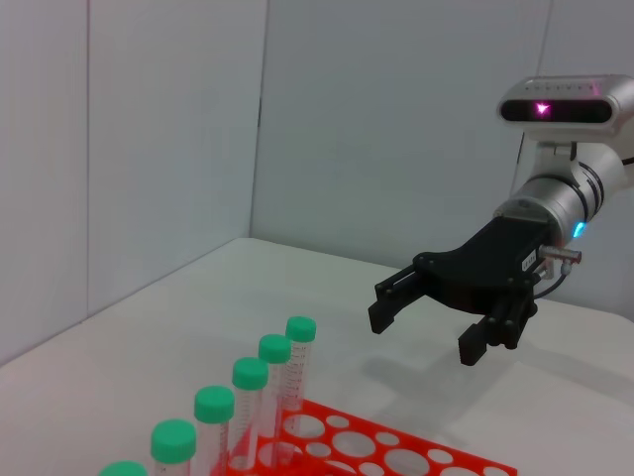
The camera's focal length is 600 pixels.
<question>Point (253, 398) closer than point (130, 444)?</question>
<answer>Yes.</answer>
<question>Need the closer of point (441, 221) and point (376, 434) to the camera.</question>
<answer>Point (376, 434).</answer>
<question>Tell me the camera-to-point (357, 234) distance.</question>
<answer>Approximately 96.2 cm.</answer>
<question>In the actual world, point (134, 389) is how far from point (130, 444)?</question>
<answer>Approximately 7.8 cm.</answer>
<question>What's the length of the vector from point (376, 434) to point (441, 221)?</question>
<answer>Approximately 52.7 cm.</answer>
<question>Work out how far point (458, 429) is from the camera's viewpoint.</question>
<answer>Approximately 53.2 cm.</answer>
